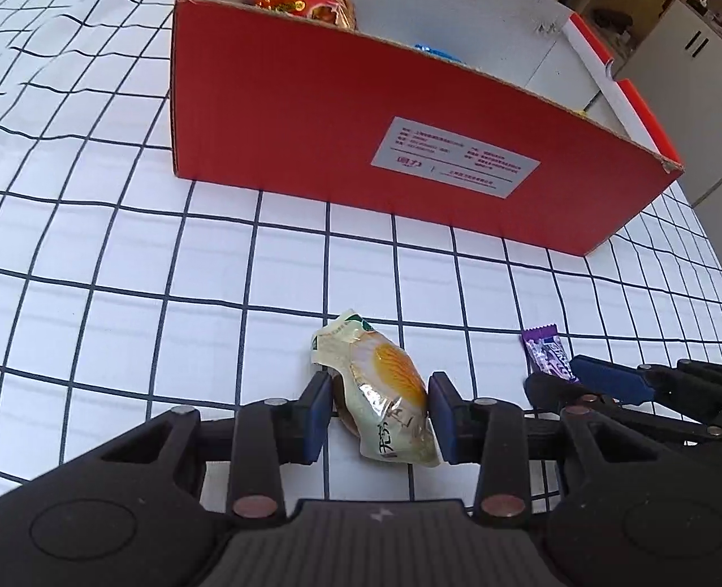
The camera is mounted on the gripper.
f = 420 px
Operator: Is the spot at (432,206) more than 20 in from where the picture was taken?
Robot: no
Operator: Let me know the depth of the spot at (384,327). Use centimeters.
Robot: 21.1 cm
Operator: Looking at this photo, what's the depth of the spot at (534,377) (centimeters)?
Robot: 20.7 cm
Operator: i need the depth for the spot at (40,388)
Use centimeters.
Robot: 14.4 cm
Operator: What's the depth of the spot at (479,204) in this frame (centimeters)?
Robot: 23.3 cm
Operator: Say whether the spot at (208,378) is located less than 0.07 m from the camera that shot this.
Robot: no
